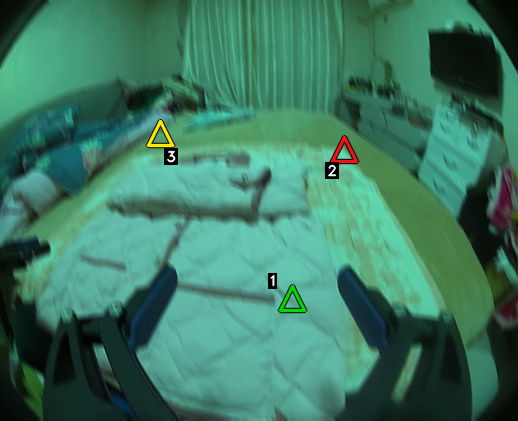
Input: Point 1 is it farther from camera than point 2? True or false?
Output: False
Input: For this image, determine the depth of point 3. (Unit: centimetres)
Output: The camera sees point 3 at a depth of 118.1 cm.
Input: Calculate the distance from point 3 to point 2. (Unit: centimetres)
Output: The distance separating point 3 and point 2 is roughly 115.9 cm.
